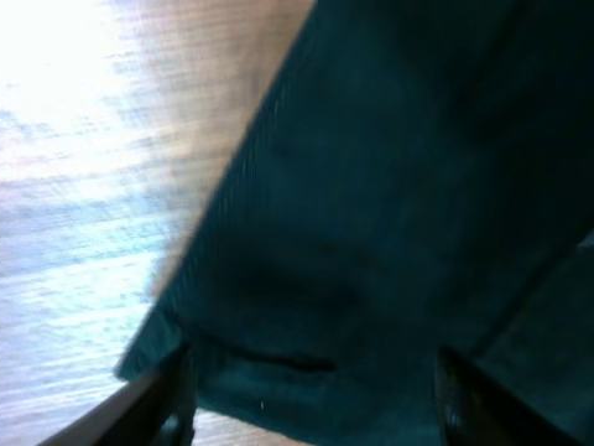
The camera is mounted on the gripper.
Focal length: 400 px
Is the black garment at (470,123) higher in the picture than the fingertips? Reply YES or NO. YES
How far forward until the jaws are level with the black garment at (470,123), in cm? ~3.0 centimetres
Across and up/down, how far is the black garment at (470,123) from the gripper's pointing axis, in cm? right: 3.9 centimetres, up: 5.1 centimetres
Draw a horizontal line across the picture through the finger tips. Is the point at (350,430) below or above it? below
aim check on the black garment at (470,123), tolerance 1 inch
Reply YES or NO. NO
